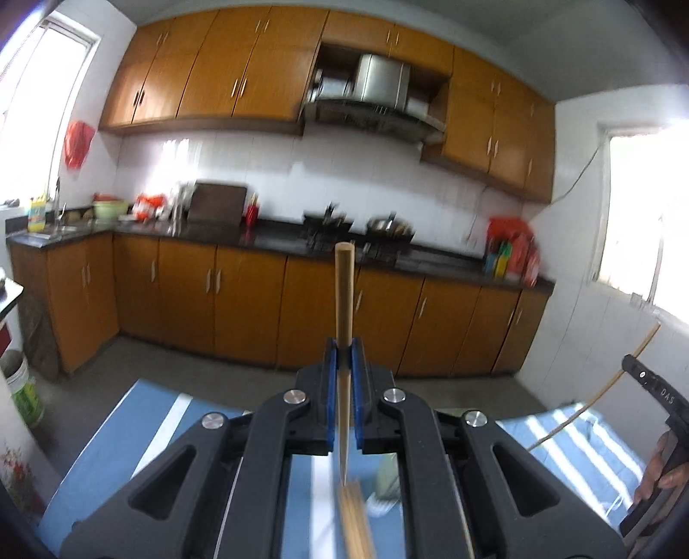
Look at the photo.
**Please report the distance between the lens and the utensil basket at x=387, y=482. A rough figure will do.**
0.3 meters.

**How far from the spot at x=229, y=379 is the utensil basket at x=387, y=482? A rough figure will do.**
1.3 meters.

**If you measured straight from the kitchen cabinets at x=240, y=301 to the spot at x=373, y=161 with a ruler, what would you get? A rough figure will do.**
1.3 meters.

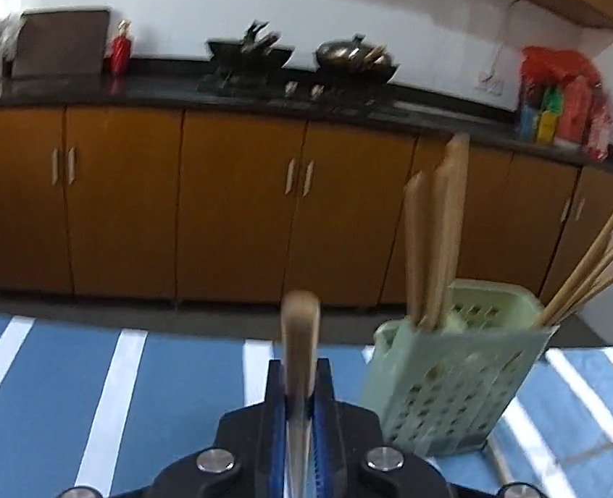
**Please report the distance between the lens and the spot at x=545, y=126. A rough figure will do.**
1.8 meters.

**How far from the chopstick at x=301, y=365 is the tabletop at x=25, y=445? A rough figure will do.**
0.3 meters.

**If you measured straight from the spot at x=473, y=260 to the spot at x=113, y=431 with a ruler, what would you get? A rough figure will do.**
1.6 meters.

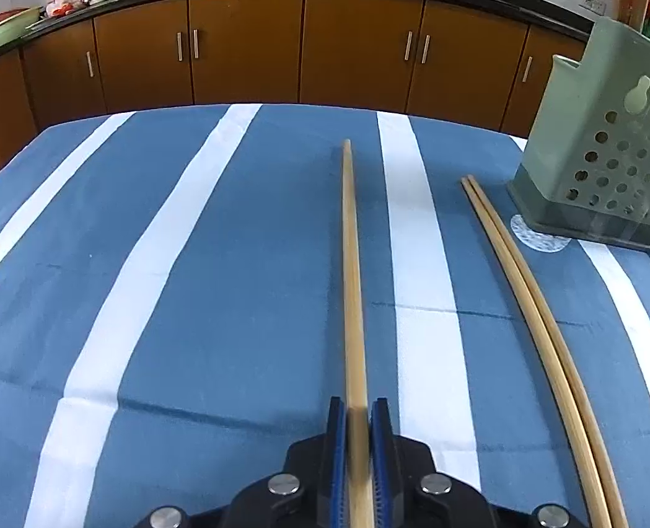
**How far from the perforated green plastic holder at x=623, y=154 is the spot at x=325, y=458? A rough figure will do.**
0.2 meters.

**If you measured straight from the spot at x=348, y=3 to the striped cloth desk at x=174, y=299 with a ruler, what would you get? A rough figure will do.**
1.2 meters.

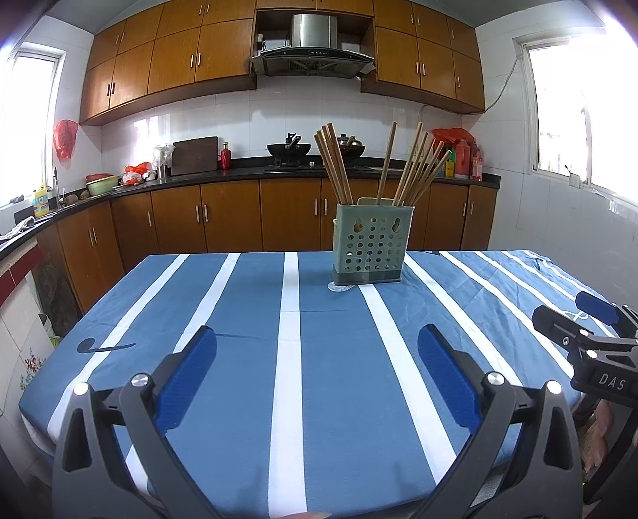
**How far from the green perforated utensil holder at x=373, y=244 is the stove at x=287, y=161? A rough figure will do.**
1.4 meters.

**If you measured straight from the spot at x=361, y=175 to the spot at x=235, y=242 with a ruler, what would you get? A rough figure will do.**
0.9 meters.

